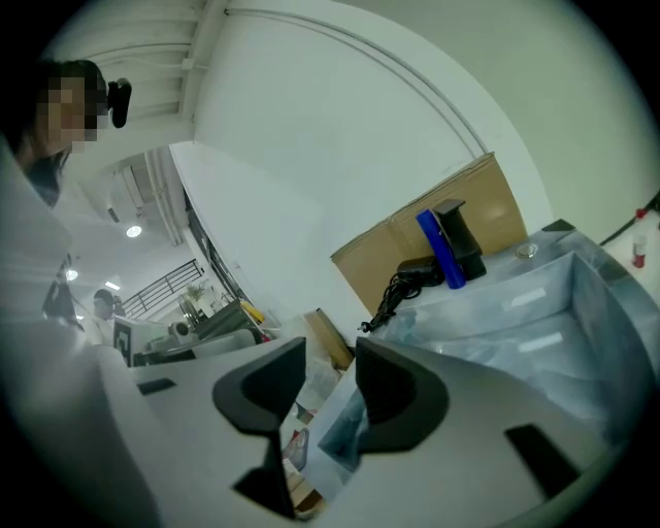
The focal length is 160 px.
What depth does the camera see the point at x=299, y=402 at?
Looks like 59.6 cm.
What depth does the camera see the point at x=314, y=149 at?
Looks like 46.4 cm.
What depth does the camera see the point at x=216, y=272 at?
Looks like 426.1 cm.
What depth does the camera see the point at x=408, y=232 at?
Looks like 40.0 cm.
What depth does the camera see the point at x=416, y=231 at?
Looks like 38.7 cm.
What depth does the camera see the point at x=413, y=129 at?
Looks like 28.7 cm.
